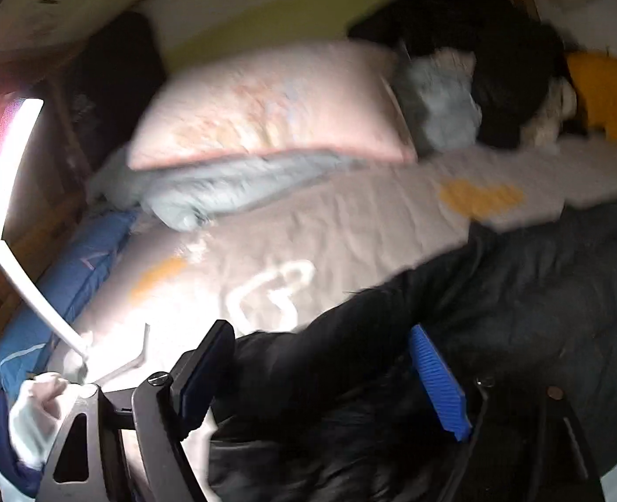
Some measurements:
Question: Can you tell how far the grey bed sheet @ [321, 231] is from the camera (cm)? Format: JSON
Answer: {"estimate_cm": 41.6}

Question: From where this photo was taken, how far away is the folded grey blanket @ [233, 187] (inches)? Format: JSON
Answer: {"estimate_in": 22.1}

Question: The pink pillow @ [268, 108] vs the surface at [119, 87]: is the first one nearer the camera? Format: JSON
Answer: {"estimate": true}

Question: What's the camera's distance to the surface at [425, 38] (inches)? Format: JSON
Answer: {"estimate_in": 20.0}

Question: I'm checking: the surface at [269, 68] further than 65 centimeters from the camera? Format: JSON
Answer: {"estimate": false}

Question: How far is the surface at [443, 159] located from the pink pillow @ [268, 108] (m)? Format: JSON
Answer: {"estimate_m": 0.363}

